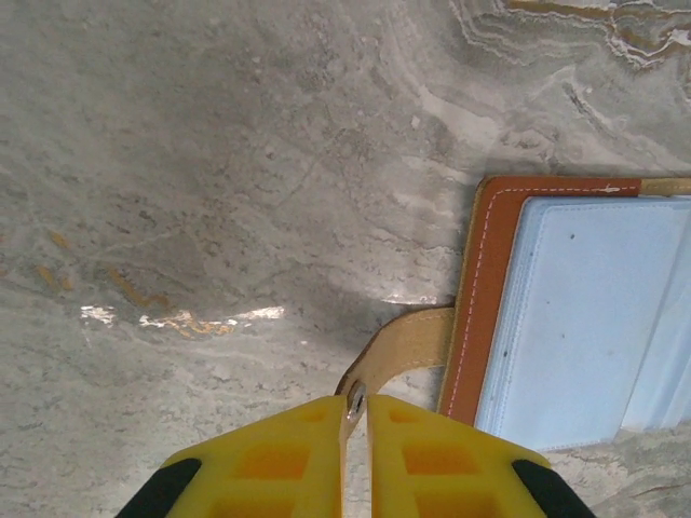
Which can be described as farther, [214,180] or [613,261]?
[613,261]

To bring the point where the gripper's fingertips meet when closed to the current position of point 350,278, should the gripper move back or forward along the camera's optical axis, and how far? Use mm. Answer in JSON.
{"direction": "forward", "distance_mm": 26}

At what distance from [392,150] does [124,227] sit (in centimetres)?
6.7

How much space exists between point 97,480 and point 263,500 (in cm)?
9.3

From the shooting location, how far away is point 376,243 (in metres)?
0.12

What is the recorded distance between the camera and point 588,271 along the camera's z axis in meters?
0.13

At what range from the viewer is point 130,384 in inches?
4.42

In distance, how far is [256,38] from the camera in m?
0.09

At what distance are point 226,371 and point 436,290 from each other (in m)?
0.07

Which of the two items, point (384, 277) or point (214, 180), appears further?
point (384, 277)

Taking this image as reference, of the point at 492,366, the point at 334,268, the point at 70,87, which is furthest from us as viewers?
the point at 492,366

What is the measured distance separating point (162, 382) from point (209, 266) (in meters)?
0.04

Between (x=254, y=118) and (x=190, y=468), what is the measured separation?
2.85 inches

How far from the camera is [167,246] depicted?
10.2 centimetres

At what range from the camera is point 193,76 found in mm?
90

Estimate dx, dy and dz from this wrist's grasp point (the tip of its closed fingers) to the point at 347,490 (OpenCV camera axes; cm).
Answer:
(-0.3, 4.8, 5.8)

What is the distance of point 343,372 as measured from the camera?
0.13m

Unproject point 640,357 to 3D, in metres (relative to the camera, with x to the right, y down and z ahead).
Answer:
(0.106, 0.036, 0.153)

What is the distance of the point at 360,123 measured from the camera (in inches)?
4.09

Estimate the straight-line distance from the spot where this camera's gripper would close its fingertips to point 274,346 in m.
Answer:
0.04

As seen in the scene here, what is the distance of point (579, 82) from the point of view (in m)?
0.12

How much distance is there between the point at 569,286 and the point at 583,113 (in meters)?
0.05

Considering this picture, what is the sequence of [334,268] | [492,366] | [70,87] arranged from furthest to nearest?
1. [492,366]
2. [334,268]
3. [70,87]

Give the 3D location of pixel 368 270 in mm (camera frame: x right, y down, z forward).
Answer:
(5, 3, 120)

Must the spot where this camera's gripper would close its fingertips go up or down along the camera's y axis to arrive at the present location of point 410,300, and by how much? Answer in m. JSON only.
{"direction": "up", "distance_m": 0.023}

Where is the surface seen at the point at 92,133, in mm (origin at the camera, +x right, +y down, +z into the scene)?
(-55, -27, 89)
